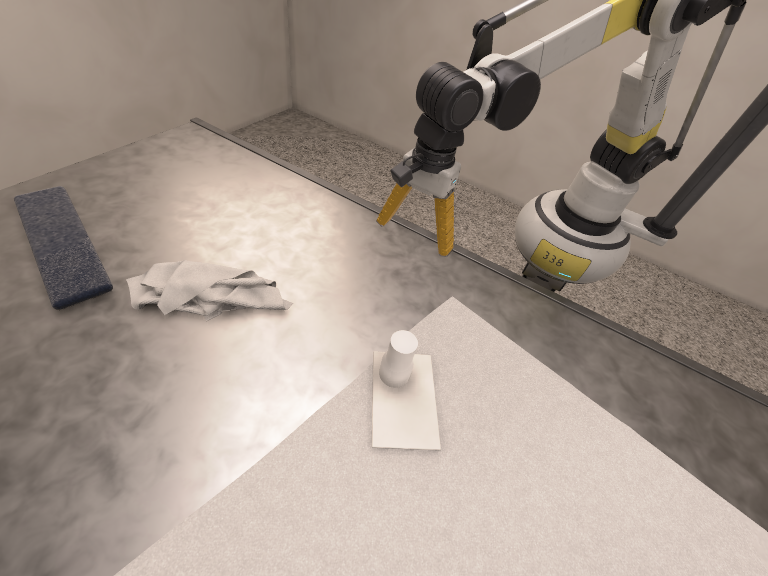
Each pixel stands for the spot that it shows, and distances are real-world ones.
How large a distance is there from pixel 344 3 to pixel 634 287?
9.175 feet

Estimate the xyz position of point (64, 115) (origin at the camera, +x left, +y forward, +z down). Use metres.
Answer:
(1.742, 2.000, -0.941)

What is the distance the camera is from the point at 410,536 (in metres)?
0.633

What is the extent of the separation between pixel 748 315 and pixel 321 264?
9.244ft

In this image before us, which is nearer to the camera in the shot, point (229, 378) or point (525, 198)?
point (229, 378)

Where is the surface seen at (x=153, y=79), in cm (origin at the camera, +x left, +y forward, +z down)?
(144.4, 229.7, -130.6)

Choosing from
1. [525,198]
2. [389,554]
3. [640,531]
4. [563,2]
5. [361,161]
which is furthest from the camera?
[361,161]

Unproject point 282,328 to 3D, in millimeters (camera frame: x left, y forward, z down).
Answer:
(244, 880, 97)

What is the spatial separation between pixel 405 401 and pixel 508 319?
0.390 meters

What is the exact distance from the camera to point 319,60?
300.4 centimetres

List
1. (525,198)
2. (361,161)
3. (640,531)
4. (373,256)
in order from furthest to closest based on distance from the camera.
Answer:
(361,161) > (525,198) > (373,256) > (640,531)

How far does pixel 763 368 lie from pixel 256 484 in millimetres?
2731

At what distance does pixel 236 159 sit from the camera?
133.6 centimetres

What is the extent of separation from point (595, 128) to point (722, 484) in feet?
7.021

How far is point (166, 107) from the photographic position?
8.030ft

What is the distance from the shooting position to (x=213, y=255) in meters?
1.008

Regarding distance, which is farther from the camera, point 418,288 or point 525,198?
point 525,198

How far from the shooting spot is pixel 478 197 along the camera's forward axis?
282.9 centimetres

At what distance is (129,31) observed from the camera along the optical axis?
6.793 feet

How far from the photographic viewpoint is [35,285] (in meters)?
0.868

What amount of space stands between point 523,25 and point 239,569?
2749mm

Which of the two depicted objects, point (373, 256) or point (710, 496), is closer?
point (710, 496)

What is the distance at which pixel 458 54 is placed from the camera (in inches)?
95.82
